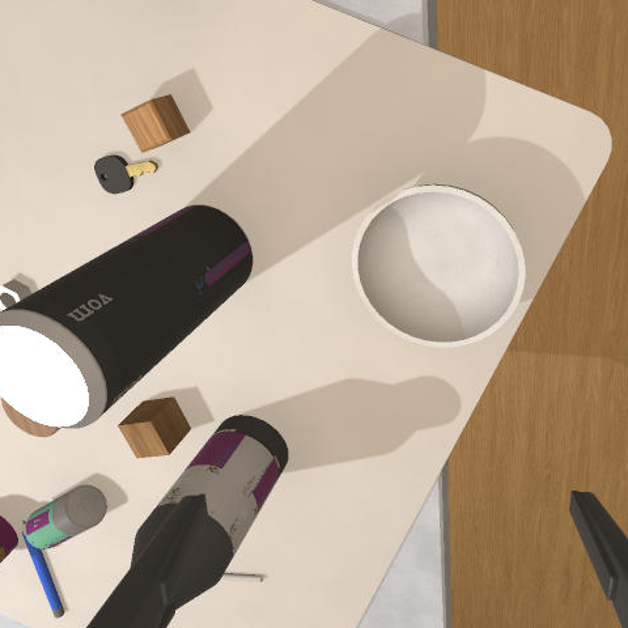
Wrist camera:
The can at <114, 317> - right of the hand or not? no
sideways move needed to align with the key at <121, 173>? left: 145 mm
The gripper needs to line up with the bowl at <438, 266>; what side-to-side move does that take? right: 27 mm
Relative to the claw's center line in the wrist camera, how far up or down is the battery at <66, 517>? down: 213 mm
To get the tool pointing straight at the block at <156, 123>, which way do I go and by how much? left: 112 mm; up: 68 mm
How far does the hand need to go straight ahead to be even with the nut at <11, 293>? 250 mm
